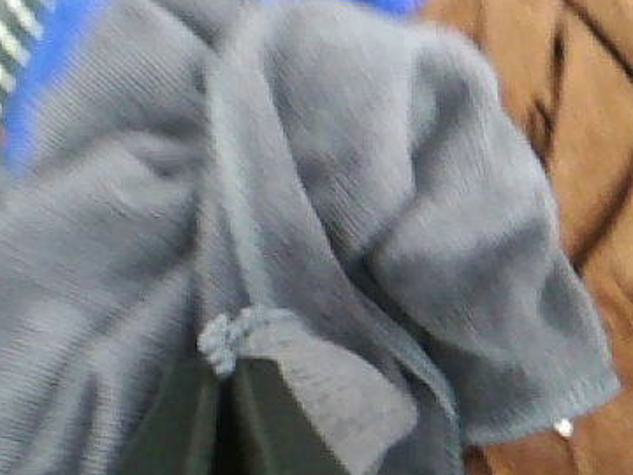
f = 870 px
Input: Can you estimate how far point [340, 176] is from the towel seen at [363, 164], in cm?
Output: 0.6
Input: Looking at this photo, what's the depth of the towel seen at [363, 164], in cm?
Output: 19.7
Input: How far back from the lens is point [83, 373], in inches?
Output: 7.8
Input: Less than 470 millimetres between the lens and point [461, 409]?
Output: Yes.
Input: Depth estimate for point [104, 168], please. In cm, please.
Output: 19.3
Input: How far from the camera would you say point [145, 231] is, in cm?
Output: 19.7
